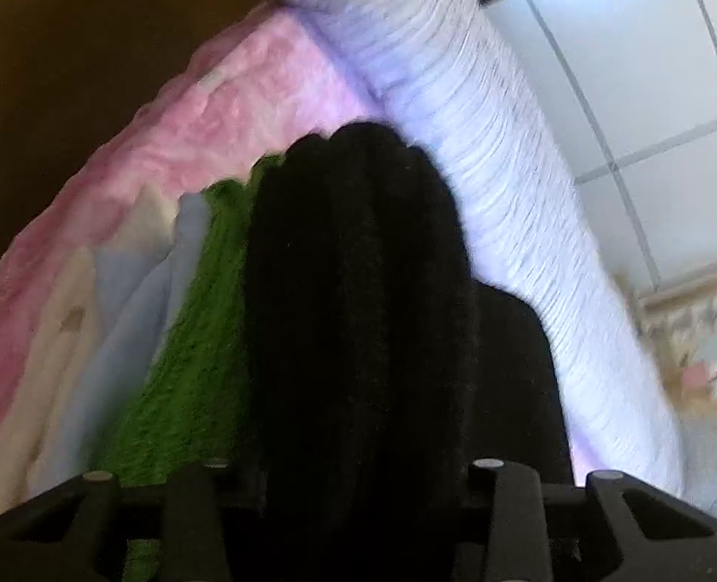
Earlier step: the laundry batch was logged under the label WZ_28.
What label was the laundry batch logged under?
The laundry batch was logged under the label WZ_28.
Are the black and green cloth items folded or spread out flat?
They are folded and bunched up together.
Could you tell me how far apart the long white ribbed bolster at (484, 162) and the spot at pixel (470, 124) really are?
62 millimetres
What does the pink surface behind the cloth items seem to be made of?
It seems to be made of a soft, plush fabric.
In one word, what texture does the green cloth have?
Ribbed
